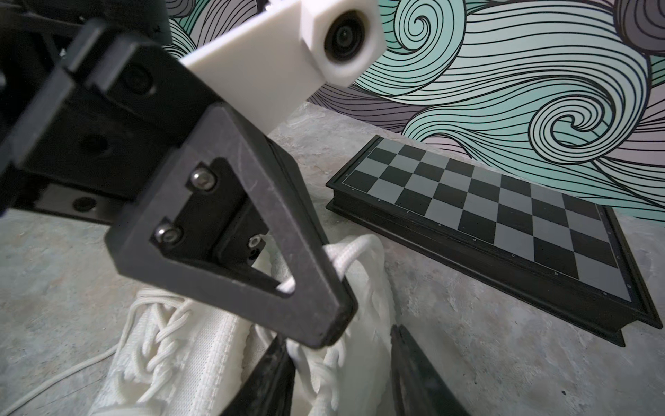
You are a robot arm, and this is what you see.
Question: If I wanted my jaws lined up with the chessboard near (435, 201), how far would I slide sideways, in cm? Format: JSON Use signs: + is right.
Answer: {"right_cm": 11.4}

